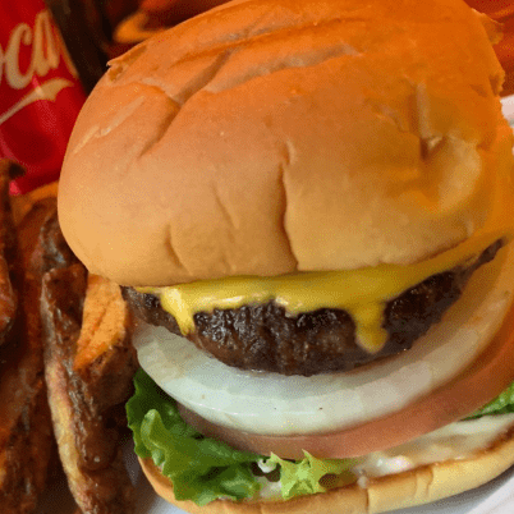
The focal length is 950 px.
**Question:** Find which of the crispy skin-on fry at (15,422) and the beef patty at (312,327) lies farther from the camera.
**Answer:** That's the crispy skin-on fry.

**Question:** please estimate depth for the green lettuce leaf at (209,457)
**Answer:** Its depth is about 26.2 centimetres.

